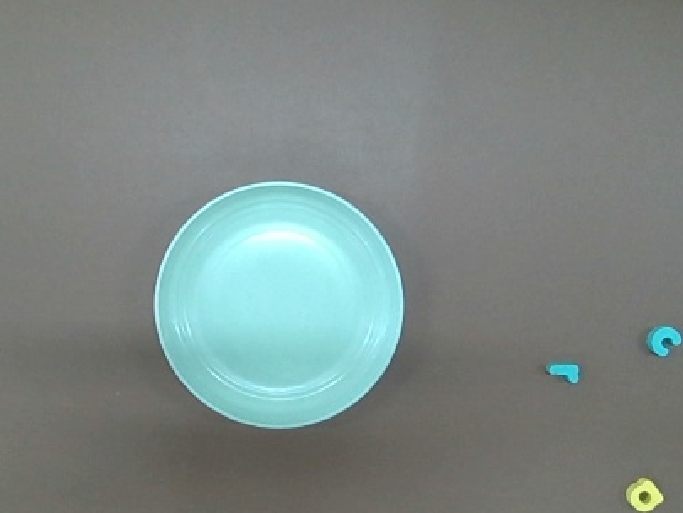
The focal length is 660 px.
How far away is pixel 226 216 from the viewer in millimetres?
520

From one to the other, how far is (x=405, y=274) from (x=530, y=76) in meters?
0.188

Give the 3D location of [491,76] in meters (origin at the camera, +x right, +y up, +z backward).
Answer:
(0.119, 0.144, -0.549)

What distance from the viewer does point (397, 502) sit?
22.09 inches

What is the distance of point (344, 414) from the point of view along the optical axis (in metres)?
0.553

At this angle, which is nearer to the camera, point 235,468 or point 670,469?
point 235,468

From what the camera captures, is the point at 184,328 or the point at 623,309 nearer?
the point at 184,328

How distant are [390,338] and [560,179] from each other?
0.630ft

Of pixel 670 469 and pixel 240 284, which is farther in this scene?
pixel 670 469

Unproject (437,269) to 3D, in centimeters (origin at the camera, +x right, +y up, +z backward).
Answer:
(7.8, -1.1, -55.4)

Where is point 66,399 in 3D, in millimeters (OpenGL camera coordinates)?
(-234, -121, -529)

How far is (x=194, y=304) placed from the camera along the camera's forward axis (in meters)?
0.525

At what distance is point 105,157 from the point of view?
0.522 metres

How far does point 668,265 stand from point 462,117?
213 mm

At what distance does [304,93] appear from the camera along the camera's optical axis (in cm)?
53.5

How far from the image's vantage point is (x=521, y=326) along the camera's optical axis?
56.3 centimetres

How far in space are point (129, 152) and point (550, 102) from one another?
0.345 metres

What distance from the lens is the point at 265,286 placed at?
0.535 meters

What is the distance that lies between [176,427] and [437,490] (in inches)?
9.09

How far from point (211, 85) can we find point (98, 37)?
0.323ft

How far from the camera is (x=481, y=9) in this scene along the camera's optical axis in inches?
21.47
